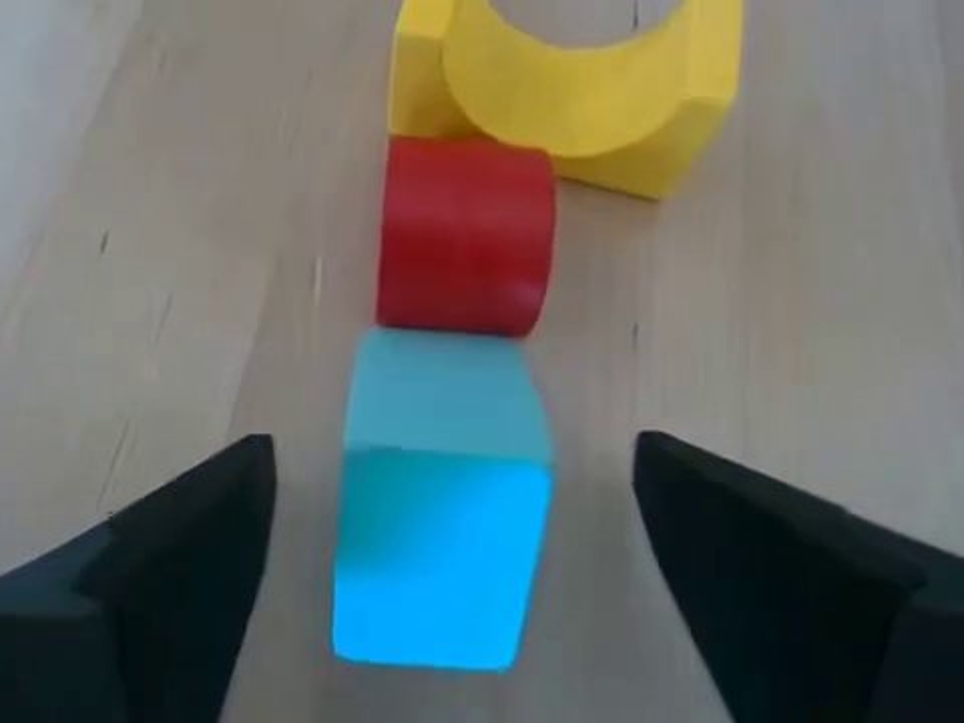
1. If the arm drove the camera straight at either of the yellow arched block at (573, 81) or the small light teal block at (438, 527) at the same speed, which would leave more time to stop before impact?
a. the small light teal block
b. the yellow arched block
b
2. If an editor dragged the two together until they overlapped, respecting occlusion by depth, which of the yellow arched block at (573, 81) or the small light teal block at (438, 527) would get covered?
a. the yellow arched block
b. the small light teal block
a
